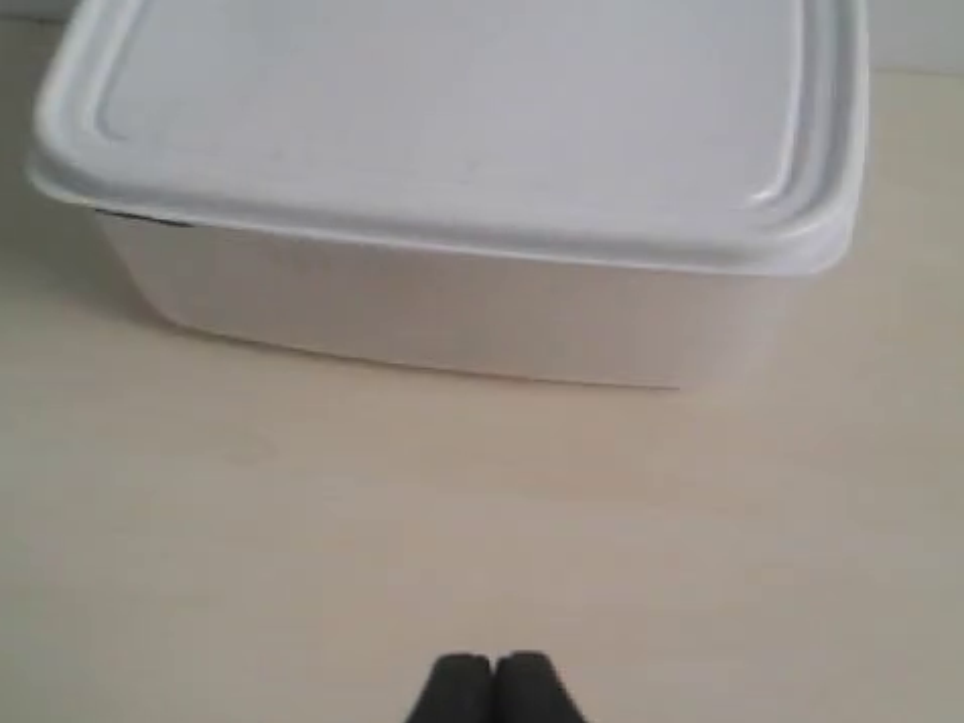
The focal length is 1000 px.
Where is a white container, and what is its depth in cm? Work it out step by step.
Pixel: (587, 191)
Opposite edges: (45, 192), (859, 192)
Size in pixels = 859 - 45 = 814 px
Physical size ≈ 19.0 cm
Distance = focal length × physical size / size in pixels = 1000 × 19.0 / 814 = 23.3 cm
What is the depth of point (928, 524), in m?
0.253
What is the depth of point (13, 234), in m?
0.329
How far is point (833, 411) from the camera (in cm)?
27.3
